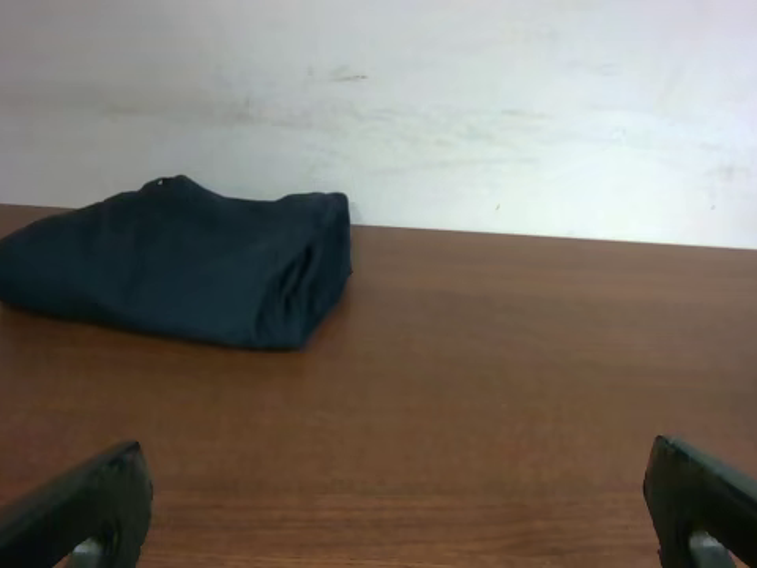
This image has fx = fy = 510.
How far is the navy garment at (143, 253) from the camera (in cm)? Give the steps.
Physical span ≈ 28.3 cm
Opposite edges: (4, 238), (347, 277)
Span in the image = √((347 − 4)² + (277 − 238)²) = 345 px
Distance from the camera = focal length × physical span / span in the image = 510 × 28.3 / 345 = 41.8 cm
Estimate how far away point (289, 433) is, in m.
0.327
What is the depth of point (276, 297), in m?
0.404
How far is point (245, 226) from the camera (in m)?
0.500
